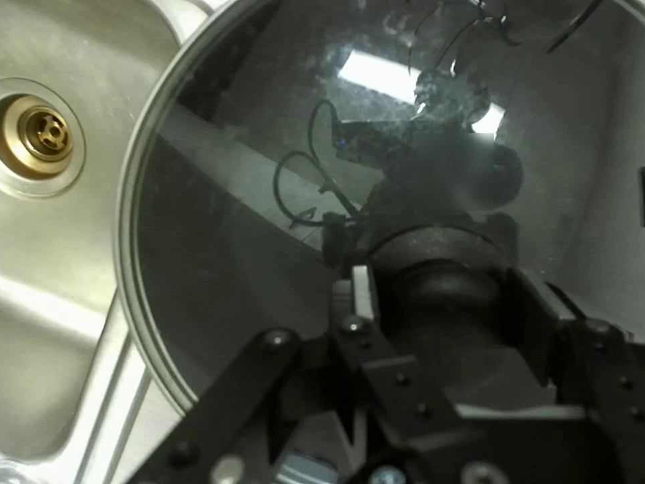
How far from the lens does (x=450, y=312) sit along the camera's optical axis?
152 mm

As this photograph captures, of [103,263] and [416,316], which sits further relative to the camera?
[103,263]

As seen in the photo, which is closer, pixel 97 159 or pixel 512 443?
pixel 512 443

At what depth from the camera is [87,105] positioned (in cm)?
48.5

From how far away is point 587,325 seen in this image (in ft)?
0.405

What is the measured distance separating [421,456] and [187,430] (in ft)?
0.140

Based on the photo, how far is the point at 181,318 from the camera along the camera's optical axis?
0.223 m

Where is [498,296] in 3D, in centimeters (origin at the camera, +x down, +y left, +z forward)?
(1.7, -5.7, 15.6)

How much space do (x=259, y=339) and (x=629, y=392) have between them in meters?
0.079

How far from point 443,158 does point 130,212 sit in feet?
0.435

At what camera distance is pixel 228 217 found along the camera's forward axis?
0.214 metres

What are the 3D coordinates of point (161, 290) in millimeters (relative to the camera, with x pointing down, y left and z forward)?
(21, 71, 221)

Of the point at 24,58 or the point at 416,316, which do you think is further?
the point at 24,58

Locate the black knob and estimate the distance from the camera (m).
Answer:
(445, 286), 0.153 m

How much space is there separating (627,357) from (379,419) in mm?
59

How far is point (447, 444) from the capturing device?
78mm

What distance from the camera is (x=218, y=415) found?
94 mm

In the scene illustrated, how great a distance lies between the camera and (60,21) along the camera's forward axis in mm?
462
